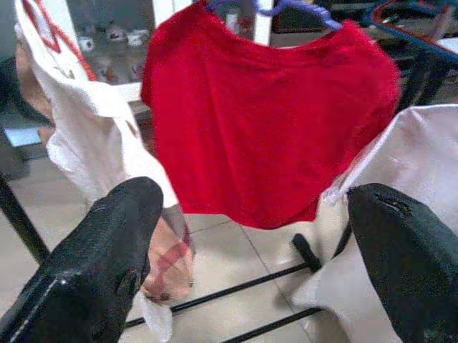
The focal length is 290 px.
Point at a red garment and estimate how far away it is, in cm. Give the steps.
Location: (260, 124)
Edge pixels: (145, 102), (376, 134)
Size in the image = √((376 - 145)² + (134 - 102)²) = 233 px
True size ≈ 37.8 cm
Depth = focal length × true size / size in the image = 290 × 37.8 / 233 = 47.0 cm
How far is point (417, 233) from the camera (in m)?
0.068
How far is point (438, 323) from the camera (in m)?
0.062
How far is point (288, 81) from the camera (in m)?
0.400
